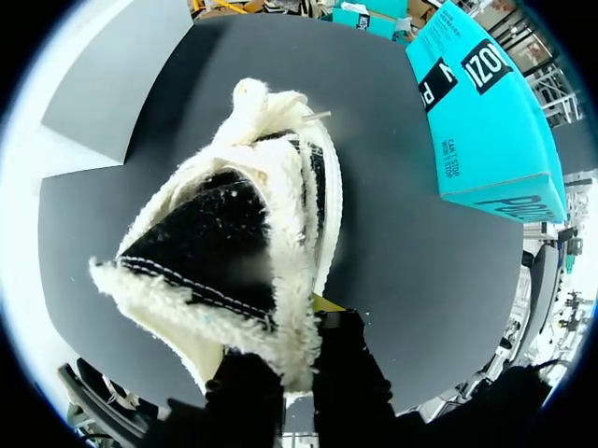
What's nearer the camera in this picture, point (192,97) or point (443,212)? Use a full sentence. Between point (192,97) and point (443,212), the one that comes first in depth is point (192,97).
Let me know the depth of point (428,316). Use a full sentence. The z-distance from the camera to point (428,316) is 195 millimetres.
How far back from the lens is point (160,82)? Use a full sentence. Along the camera's viewing axis, point (160,82) is 166 millimetres out.
